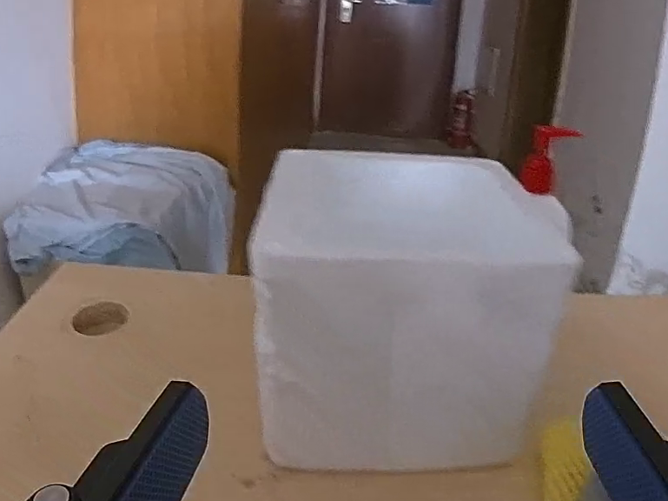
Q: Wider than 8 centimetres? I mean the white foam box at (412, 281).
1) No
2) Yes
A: 2)
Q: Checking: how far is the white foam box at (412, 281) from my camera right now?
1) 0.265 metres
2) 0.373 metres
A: 1)
